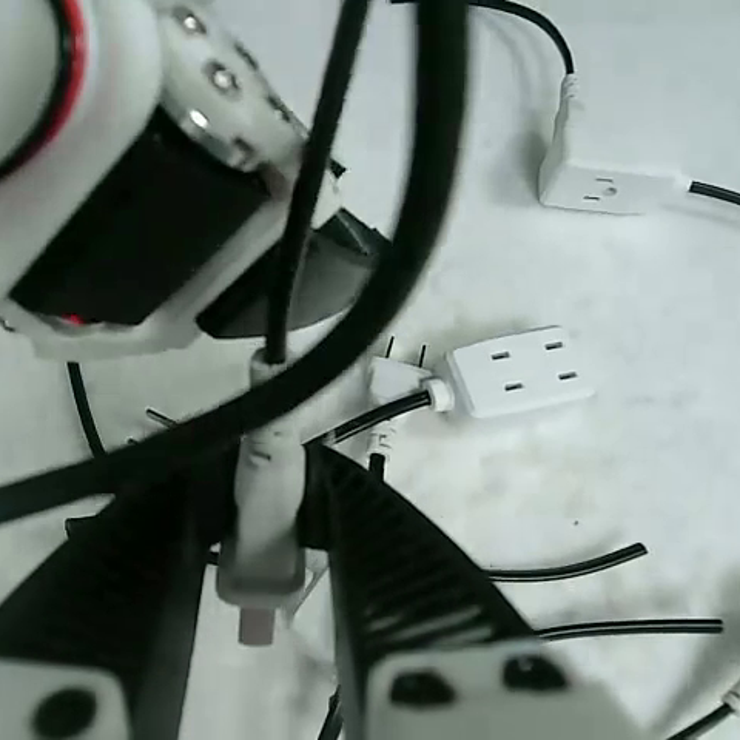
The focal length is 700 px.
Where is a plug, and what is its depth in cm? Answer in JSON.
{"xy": [517, 373], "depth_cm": 25.3}
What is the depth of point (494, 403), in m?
0.247
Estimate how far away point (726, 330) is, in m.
0.273
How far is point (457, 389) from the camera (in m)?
0.255
